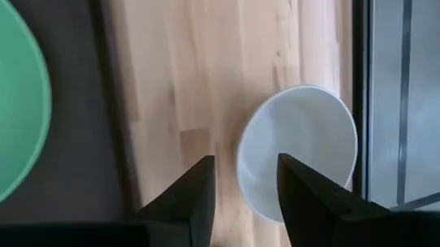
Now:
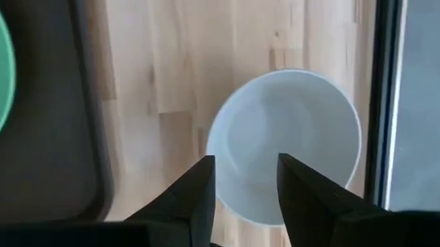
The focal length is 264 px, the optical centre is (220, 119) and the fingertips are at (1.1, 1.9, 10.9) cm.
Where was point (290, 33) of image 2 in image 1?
[289, 53]
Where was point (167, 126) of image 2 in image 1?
[188, 142]
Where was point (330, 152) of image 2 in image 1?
[330, 153]
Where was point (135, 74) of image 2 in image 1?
[157, 95]
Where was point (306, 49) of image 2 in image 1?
[301, 66]
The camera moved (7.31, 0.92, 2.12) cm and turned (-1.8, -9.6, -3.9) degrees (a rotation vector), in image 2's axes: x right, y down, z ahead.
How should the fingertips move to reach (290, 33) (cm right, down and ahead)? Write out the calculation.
In image 1: (289, 53)
Lens distortion: small
With the camera's turn undone = (289, 53) rotated by (1.8, 9.6, 3.9) degrees = (345, 46)
Shift in x = 345 - 290 = 55 px
Pixels from centre = 345 - 220 = 125 px
Depth = (focal length * move right - pixels from centre * move ahead) / shift = (264 * 7.31 - 125 * 2.12) / 55 = (1929.84 - 265) / 55 = 1664.84 / 55 = 30.3 cm
Right of the camera = (x - centre x) * depth / focal length = (290 - 220) * 30.3 / 264 = 8.0 cm
Down from the camera = (y - centre y) * depth / focal length = (33 - 119) * 30.3 / 264 = -9.9 cm
Offset = (right, down, depth) - fingertips = (8.0, -9.9, 30.3) - (1.1, 1.9, 10.9) = (6.9, -11.8, 19.4) cm
Between the fingers? no
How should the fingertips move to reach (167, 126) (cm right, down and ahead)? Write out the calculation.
In image 1: (188, 142)
Lens distortion: small
With the camera's turn undone = (188, 142) rotated by (1.8, 9.6, 3.9) degrees = (231, 133)
Shift in x = 231 - 167 = 64 px
Pixels from centre = 231 - 220 = 11 px
Depth = (focal length * move right - pixels from centre * move ahead) / shift = (264 * 7.31 - 11 * 2.12) / 64 = (1929.84 - 23.32) / 64 = 1906.52 / 64 = 29.8 cm
Right of the camera = (x - centre x) * depth / focal length = (167 - 220) * 29.8 / 264 = -6.0 cm
Down from the camera = (y - centre y) * depth / focal length = (126 - 119) * 29.8 / 264 = 0.8 cm
Offset = (right, down, depth) - fingertips = (-6.0, 0.8, 29.8) - (1.1, 1.9, 10.9) = (-7.1, -1.1, 18.9) cm
Between the fingers? no
